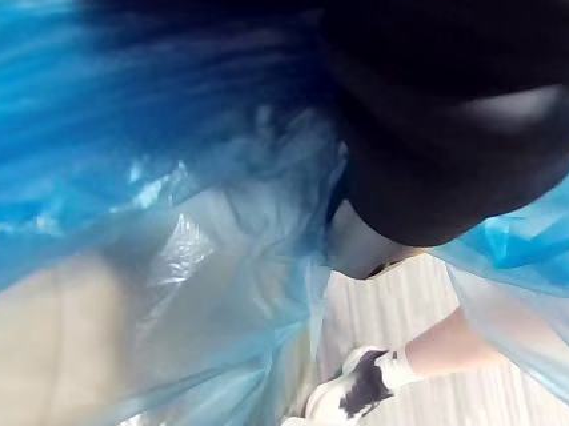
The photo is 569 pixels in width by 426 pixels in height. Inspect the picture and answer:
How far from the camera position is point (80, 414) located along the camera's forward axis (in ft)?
0.358

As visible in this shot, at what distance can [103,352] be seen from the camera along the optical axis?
11.6cm

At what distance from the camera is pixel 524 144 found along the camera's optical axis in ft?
0.212

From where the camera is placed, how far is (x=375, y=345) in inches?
33.75

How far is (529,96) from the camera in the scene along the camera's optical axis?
0.194ft

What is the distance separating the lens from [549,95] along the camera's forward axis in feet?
0.192

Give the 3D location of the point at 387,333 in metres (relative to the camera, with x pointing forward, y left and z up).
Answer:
(0.884, -0.228, -0.267)

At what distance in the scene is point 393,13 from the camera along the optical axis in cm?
5.8

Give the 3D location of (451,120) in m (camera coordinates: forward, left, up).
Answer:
(0.066, -0.028, 0.016)

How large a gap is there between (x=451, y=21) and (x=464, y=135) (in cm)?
2.0

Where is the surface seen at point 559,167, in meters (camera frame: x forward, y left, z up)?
(0.071, -0.051, 0.009)

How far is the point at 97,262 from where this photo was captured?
12.2cm

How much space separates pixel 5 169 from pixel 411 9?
0.353 feet

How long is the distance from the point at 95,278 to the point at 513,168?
112 mm

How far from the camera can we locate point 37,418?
10.4cm
